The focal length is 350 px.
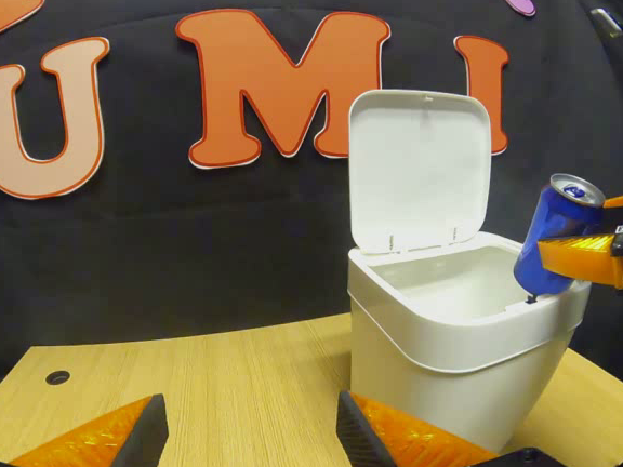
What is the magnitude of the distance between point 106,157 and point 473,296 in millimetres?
593

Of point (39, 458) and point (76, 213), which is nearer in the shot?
point (39, 458)

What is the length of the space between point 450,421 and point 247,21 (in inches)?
25.54

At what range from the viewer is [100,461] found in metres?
0.067

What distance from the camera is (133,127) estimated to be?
1.538 ft

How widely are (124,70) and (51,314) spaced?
0.537m

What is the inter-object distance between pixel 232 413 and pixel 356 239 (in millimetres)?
361

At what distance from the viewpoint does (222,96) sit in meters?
0.490

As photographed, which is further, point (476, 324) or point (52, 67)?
point (52, 67)

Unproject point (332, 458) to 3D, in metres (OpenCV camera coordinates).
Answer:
(0.044, 0.336, 0.371)

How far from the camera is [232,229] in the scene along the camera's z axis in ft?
1.905

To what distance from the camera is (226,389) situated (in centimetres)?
52.0

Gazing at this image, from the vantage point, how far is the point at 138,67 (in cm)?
43.7

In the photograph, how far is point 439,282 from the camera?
41.4cm

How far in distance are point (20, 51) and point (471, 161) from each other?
721 mm

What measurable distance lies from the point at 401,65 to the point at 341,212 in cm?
33.7

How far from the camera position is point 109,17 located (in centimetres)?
38.7

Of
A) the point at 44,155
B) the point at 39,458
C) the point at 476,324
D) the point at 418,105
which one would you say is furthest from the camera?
the point at 44,155

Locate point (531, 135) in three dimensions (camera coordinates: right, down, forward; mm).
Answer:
(554, -274, 700)

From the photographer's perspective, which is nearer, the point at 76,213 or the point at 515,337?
the point at 515,337

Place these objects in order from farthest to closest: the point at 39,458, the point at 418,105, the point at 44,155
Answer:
the point at 44,155 > the point at 418,105 > the point at 39,458

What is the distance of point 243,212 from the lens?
577 millimetres

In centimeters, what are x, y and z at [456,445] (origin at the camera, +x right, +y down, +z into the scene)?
(5.3, 7.7, 8.8)
